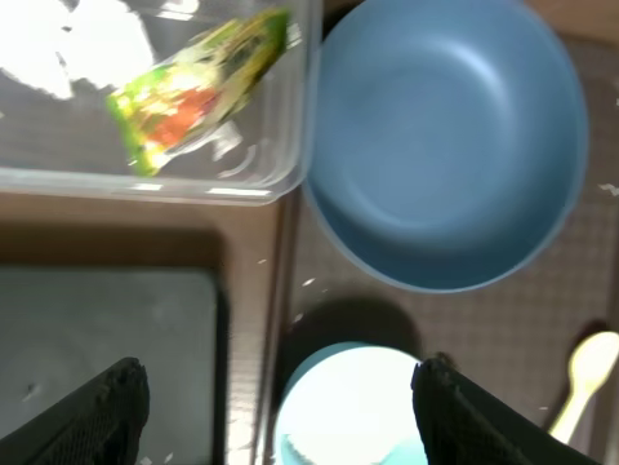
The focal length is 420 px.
How much further along its pointing direction must the tool tip go to reach the level of the brown tray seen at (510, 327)?
1. 20.3 cm 2. 13.4 cm
Answer: 1. 20.3 cm
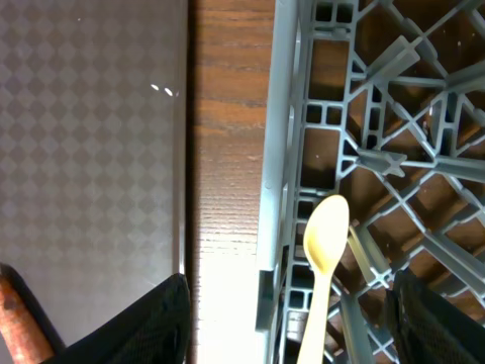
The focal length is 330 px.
How much further along its pointing direction must the tool tip go to reach the level of the orange carrot stick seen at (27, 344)?
1. 10.5 cm 2. 4.9 cm
Answer: 1. 10.5 cm
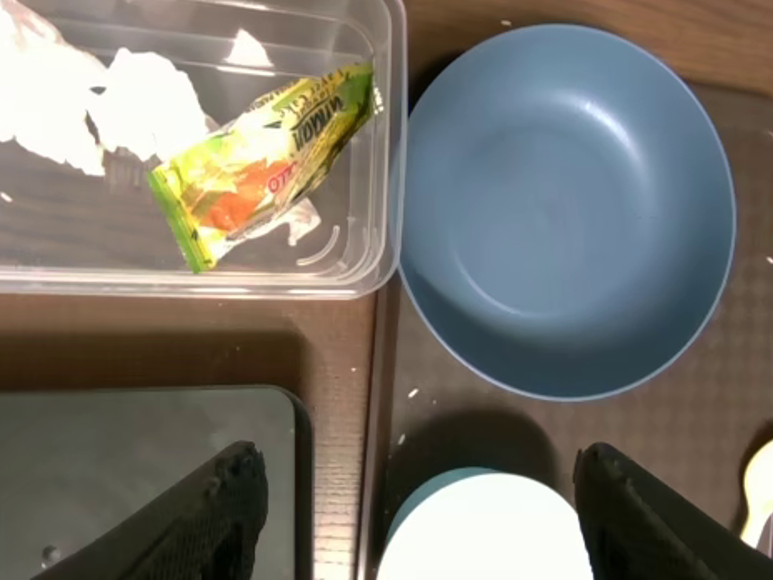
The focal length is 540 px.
How much further along its pointing direction must the tool tip go to reach the level of the brown tray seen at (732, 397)?
1. 46.8 cm 2. 67.6 cm 3. 32.3 cm 4. 22.4 cm
Answer: 4. 22.4 cm
